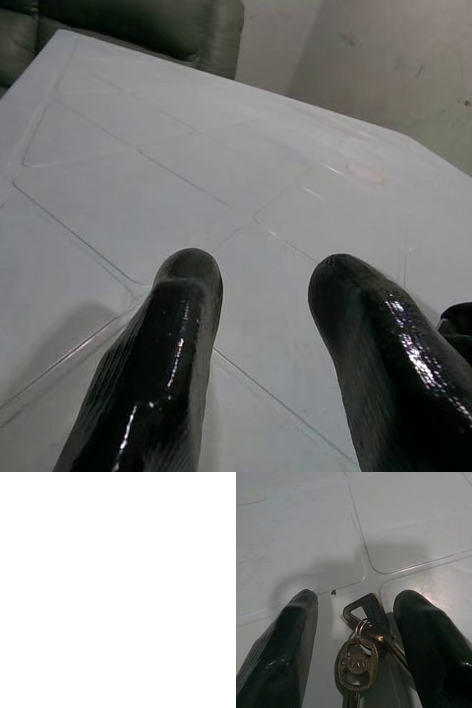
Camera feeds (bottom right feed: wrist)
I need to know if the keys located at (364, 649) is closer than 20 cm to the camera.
Yes.
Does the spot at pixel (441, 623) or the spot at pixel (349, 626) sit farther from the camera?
The spot at pixel (349, 626).
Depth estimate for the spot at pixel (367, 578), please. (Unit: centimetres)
12.7 cm.
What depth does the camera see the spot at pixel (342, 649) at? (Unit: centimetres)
10.3 cm.
